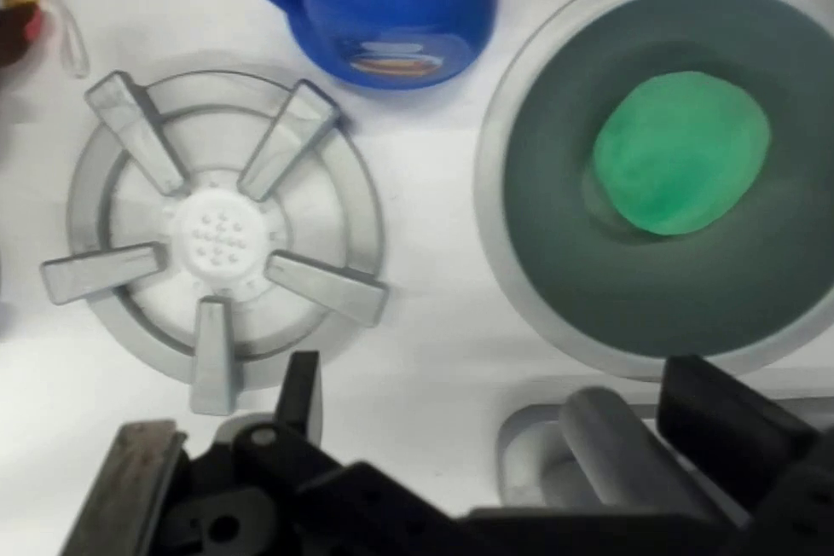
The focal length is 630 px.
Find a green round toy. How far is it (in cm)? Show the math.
Location: (682, 143)
Opposite edges: (622, 101), (738, 199)
Span in the image = sqrt((738 - 622)**2 + (199 - 101)**2) = 152 px
Actual span ~ 6.5 cm
Depth = focal length * actual span / span in the image = 630 * 6.5 / 152 = 26.9 cm
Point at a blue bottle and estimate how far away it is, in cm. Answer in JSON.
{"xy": [386, 43], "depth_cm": 18.7}
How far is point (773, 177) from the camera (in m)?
0.266
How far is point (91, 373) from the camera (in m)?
0.299
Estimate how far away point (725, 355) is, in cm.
26.7
